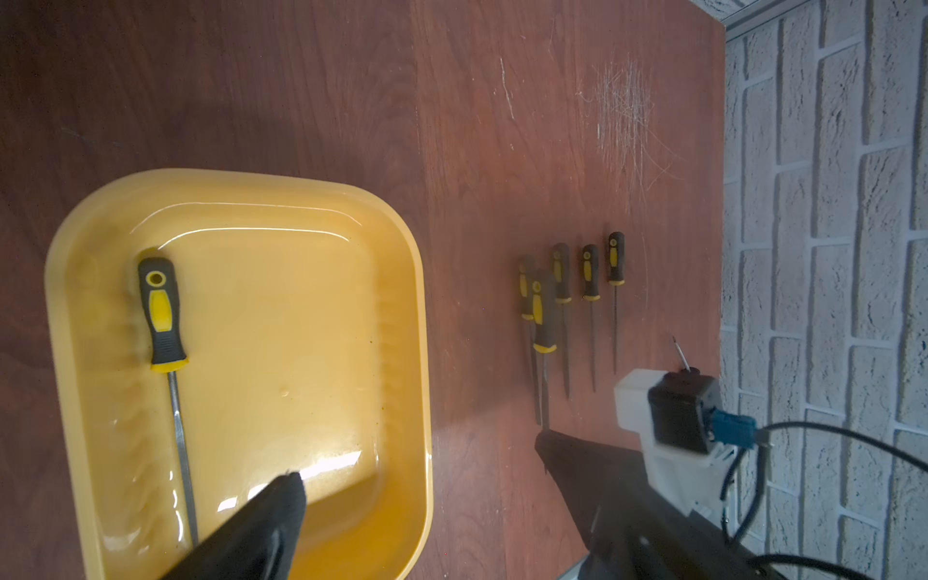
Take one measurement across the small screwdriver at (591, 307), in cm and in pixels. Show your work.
Actual size ≈ 17.1 cm
Edges: (588, 244), (596, 389)
Apparent size = √((596 − 588)² + (389 − 244)²) = 145 px
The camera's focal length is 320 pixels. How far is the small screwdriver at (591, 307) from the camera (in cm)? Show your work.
Depth = focal length × actual size ÷ apparent size = 320 × 17.1 ÷ 145 = 37.7 cm
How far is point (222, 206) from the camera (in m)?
0.194
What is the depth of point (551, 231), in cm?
36.1
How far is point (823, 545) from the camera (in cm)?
55.5
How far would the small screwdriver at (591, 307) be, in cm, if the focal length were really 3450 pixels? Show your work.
Depth = focal length × actual size ÷ apparent size = 3450 × 17.1 ÷ 145 = 406.9 cm
